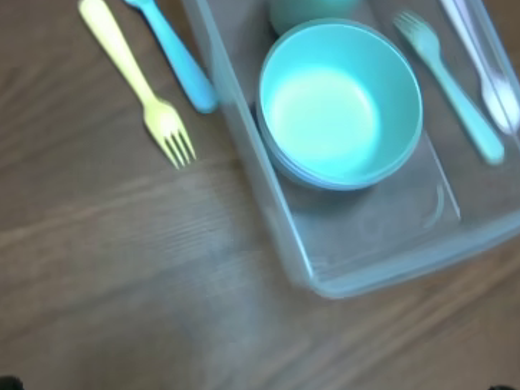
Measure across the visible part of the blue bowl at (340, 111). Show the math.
Real size ~ 12.3 cm
Edge pixels: (339, 20), (339, 189)
Size in the image = 189 - 20 = 169 px
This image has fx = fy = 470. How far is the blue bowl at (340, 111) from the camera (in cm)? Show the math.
Depth = focal length * real size / size in the image = 470 * 12.3 / 169 = 34.2 cm
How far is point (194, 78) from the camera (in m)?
0.377
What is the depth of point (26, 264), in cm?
34.3
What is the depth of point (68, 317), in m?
0.341
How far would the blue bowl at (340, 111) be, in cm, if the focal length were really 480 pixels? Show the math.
Depth = focal length * real size / size in the image = 480 * 12.3 / 169 = 34.9 cm
